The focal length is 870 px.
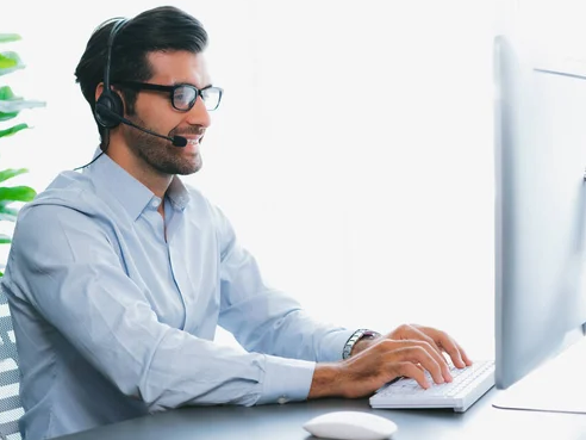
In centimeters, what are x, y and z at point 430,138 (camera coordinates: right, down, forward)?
(51, -30, 323)

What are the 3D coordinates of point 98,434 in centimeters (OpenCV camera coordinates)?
(-27, 30, 120)

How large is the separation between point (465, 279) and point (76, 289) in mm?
2020

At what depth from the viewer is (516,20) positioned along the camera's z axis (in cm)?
296

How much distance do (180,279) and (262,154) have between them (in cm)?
210

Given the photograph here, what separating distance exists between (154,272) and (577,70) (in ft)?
2.85

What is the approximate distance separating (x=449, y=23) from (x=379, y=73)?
0.34 m

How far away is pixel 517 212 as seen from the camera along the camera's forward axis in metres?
1.01

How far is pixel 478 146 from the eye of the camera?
3.12 m

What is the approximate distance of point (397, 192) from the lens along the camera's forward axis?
3333 millimetres

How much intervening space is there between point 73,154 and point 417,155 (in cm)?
150

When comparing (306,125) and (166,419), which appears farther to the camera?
(306,125)

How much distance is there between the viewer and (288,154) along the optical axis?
3.70 meters

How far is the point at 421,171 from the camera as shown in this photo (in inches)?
128

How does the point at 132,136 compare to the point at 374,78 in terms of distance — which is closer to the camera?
the point at 132,136

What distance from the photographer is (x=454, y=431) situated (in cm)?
115

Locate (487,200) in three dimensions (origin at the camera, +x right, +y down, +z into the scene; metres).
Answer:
(0.70, -0.07, 3.14)

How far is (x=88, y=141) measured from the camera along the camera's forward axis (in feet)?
12.3

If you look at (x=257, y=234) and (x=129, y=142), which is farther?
(x=257, y=234)

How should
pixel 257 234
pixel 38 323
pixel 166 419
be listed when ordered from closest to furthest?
pixel 166 419 < pixel 38 323 < pixel 257 234

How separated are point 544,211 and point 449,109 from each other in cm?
214

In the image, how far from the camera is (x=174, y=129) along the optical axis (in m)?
1.71

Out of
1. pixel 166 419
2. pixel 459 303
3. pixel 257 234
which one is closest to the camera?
pixel 166 419
